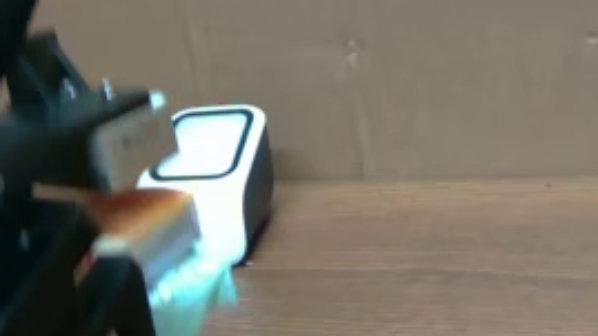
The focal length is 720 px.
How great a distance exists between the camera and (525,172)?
1.987 ft

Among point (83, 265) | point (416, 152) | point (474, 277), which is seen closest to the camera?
point (83, 265)

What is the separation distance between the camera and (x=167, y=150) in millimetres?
278

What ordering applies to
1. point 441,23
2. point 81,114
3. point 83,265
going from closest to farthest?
1. point 83,265
2. point 81,114
3. point 441,23

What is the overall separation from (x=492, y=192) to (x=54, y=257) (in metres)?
0.45

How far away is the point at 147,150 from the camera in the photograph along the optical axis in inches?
10.60

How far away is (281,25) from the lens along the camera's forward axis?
2.045 feet

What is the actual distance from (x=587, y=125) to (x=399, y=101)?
154 millimetres

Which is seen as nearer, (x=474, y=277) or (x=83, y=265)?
(x=83, y=265)

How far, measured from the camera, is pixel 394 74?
60.9cm

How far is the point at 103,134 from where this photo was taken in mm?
249

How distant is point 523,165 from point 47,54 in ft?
1.43

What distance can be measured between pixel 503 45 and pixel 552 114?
69 mm

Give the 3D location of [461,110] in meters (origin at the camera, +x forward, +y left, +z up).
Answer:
(0.603, -0.136, 0.048)

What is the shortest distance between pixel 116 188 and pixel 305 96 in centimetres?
39.9

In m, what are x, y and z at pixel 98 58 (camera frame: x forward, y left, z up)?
(0.694, 0.189, 0.102)

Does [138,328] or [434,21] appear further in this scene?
[434,21]

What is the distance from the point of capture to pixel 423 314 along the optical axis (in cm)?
44.4

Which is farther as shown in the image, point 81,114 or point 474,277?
point 474,277

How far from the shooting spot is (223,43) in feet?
2.12

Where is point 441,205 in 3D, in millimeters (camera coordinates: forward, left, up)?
(582, -116, -31)

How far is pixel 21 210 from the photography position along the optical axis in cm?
21.9

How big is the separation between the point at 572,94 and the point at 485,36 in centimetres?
8.3
